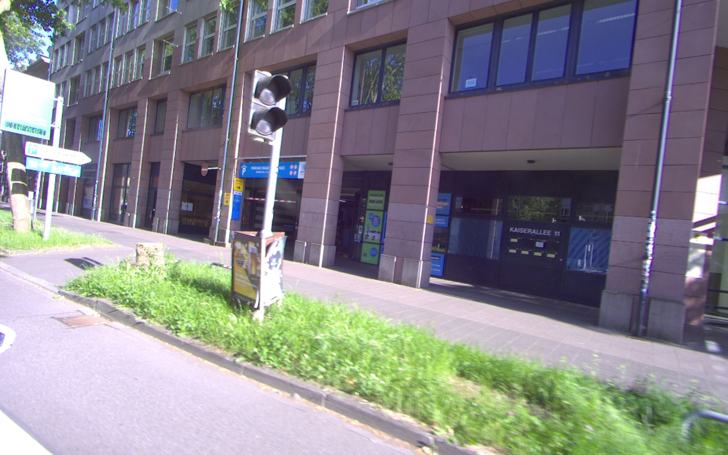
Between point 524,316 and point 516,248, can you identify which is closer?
point 524,316

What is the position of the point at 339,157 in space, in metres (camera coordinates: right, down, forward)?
(-0.88, -2.64, 12.86)

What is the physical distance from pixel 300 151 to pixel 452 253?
263 inches

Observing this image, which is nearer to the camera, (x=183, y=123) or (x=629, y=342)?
(x=629, y=342)

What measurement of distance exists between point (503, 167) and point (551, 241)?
2.58 metres

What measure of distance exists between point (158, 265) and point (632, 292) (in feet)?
29.4

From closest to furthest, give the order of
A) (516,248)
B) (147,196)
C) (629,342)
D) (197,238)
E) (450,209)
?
(629,342)
(516,248)
(450,209)
(197,238)
(147,196)

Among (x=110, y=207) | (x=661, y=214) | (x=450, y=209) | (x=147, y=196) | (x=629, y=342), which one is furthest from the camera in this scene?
(x=110, y=207)

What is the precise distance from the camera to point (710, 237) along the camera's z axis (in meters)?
9.30

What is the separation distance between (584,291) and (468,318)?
532 cm

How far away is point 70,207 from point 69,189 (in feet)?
5.28

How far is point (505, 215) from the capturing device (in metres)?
12.0

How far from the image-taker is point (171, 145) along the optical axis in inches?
767

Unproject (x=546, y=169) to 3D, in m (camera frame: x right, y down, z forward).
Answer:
(5.35, -1.95, 11.09)

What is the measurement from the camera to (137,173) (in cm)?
2178

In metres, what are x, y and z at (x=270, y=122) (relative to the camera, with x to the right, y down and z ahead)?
(-1.19, -1.38, 4.68)

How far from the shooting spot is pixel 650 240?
7.23 m

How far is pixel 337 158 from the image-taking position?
42.0 feet

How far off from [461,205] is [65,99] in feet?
112

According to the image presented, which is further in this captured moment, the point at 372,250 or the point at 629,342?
the point at 372,250

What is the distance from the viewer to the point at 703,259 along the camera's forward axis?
365 inches

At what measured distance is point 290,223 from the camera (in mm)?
24533

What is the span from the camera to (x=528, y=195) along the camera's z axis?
1160cm
